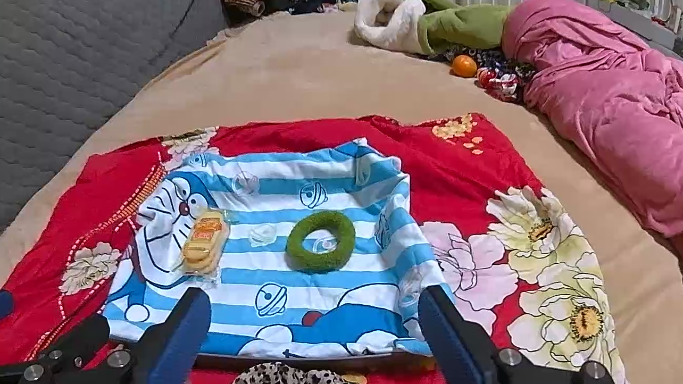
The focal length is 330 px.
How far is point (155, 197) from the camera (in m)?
0.382
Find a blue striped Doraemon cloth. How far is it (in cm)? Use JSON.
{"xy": [271, 310], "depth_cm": 31.2}
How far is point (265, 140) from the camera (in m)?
0.508
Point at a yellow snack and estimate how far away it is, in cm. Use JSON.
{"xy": [202, 248], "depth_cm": 34.2}
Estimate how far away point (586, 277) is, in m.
0.257
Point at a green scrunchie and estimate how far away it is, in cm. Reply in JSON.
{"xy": [306, 260], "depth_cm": 32.7}
